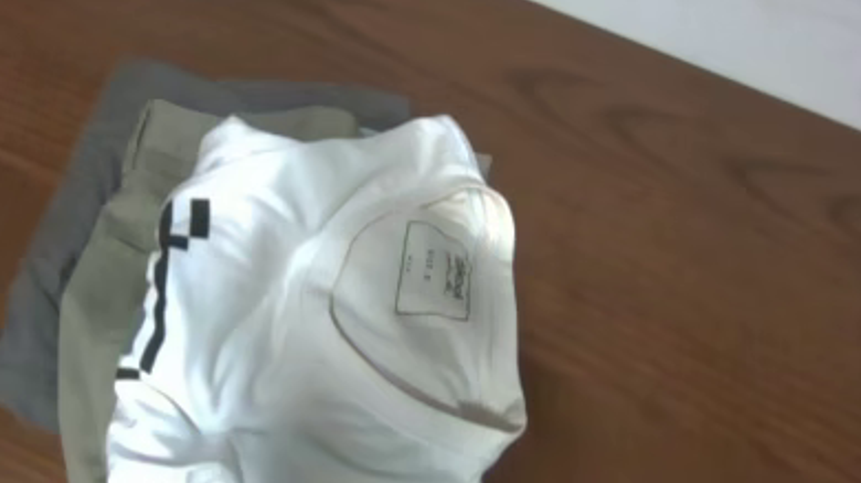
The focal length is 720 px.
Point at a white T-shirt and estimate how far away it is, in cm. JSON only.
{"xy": [321, 402], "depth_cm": 36.0}
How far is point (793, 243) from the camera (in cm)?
57.7
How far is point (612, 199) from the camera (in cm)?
56.5
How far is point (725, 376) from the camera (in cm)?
51.2
